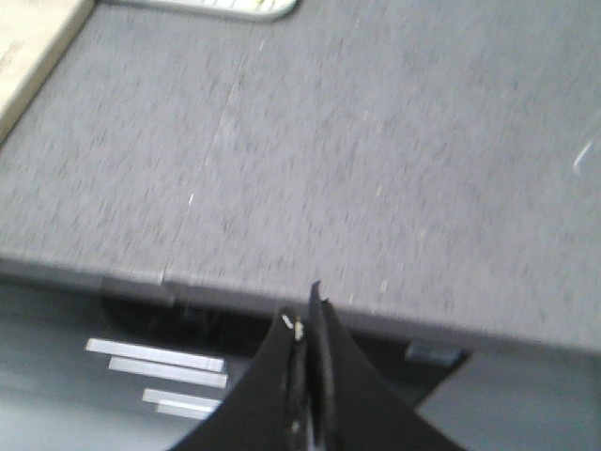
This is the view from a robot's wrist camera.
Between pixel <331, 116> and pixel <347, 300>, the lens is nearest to pixel <347, 300>.
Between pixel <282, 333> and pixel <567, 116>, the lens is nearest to pixel <282, 333>.
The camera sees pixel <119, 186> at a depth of 13.3 in.
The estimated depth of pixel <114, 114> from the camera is 14.8 in.
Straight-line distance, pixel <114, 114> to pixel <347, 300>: 9.4 in.
